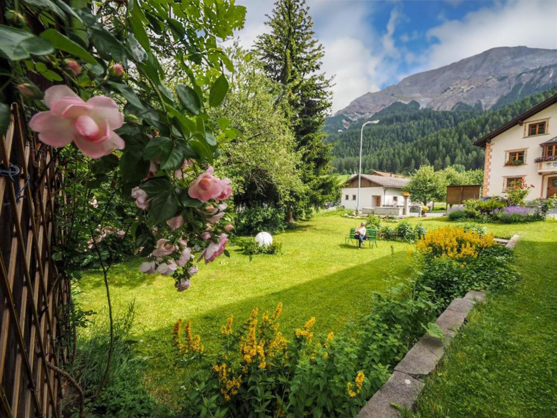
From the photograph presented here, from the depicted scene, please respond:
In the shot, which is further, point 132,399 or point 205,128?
point 132,399

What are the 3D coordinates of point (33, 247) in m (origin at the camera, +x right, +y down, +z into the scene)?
(-1.24, 0.20, 1.32)

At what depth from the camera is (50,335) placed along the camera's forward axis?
164 centimetres

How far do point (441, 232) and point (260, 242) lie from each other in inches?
223

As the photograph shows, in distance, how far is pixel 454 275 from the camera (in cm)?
465

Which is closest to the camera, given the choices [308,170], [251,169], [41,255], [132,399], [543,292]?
[41,255]

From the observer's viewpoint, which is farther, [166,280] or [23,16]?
[166,280]

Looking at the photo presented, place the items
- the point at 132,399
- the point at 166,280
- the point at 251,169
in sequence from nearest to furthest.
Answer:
the point at 132,399 → the point at 166,280 → the point at 251,169

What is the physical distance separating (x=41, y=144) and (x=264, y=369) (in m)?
2.23

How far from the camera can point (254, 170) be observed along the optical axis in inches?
435

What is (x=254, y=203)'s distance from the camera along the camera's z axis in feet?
43.7

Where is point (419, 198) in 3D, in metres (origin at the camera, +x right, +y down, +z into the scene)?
(16.69, -1.20, 30.61)

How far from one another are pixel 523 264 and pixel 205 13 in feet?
24.5

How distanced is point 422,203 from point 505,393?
32332 millimetres

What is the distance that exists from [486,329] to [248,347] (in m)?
2.95

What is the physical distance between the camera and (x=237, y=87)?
9734mm

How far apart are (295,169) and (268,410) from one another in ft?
35.6

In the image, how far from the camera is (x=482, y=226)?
1219 centimetres

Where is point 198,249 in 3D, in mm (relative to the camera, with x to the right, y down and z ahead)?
(-327, 166, 1054)

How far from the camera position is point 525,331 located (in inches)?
123

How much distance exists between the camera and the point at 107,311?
14.9 ft

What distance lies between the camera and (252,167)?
1033cm

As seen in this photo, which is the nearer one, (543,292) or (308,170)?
(543,292)
